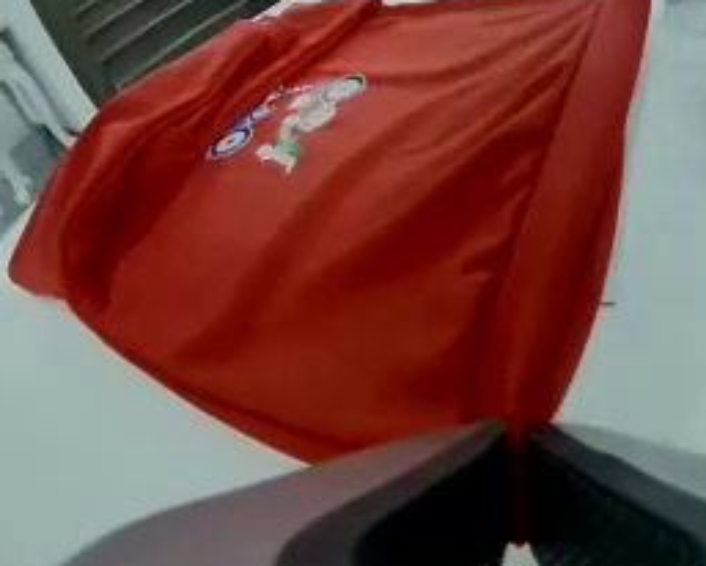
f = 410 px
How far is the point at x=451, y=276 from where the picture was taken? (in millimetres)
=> Looks like 158 mm.
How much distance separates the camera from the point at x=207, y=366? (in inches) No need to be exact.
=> 9 in, roughly.
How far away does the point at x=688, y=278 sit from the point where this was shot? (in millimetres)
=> 827 mm.
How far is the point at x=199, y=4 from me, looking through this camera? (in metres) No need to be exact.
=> Roughly 2.49 m from the viewpoint.
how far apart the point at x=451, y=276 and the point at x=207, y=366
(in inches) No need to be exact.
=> I get 5 in.
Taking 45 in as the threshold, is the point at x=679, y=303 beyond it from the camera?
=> no
